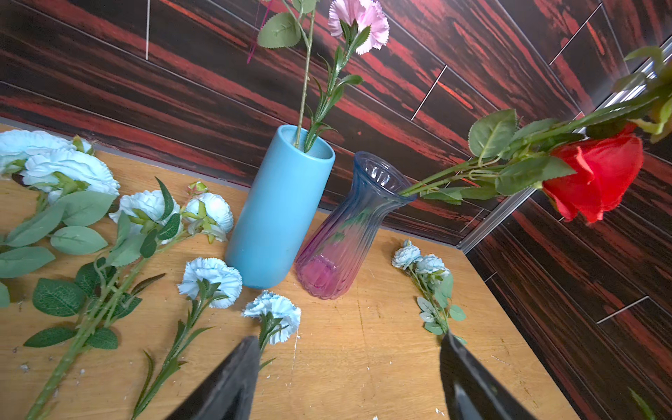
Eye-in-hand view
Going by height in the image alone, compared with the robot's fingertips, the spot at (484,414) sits lower.
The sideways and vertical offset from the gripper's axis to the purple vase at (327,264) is 24 mm left and 139 mm down.
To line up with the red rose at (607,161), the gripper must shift right.
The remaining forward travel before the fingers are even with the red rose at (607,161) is 106 mm.
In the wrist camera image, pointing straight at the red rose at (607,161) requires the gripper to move up.
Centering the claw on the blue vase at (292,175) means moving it 56 mm left and 6 mm up.
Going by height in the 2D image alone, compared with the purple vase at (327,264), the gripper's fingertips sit lower.
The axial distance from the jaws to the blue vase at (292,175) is 183 mm.
